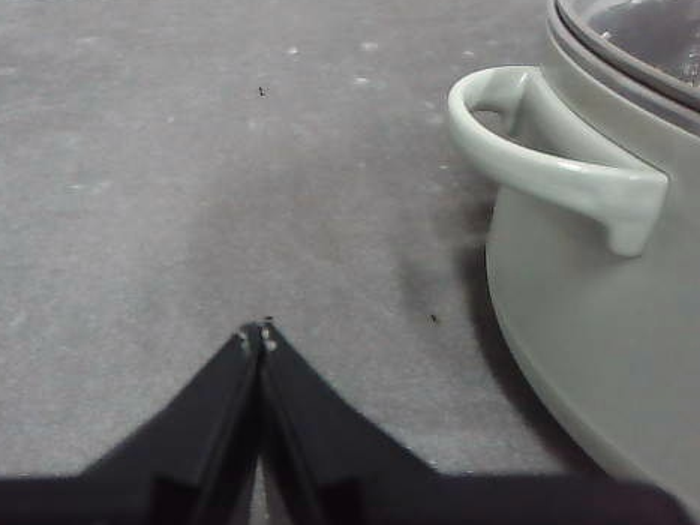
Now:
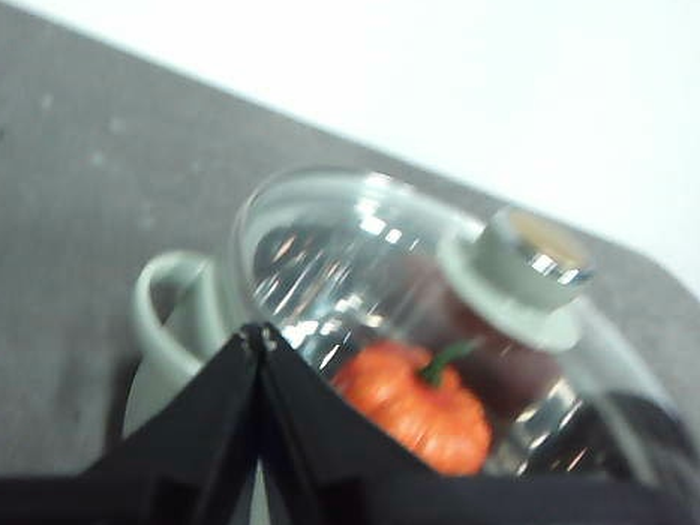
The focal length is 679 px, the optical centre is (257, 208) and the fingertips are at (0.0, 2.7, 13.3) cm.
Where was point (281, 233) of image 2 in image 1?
[626, 12]
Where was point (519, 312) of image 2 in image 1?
out of view
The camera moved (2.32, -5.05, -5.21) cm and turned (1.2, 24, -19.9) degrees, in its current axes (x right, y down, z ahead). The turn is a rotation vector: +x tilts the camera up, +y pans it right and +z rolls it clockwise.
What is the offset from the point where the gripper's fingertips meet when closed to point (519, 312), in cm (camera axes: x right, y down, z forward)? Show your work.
In image 1: out of view, so can't triangulate
Estimated depth ~ 27.2 cm
Right of the camera = (x - centre x) * depth / focal length = (519 - 257) * 27.2 / 679 = 10.5 cm
Down from the camera = (y - centre y) * depth / focal length = (312 - 208) * 27.2 / 679 = 4.2 cm
From the fingertips = (right, down, depth) - fingertips = (10.5, 4.2, 27.2) - (0.0, 2.7, 13.3) = (10.5, 1.5, 13.9) cm
Between the fingers? no
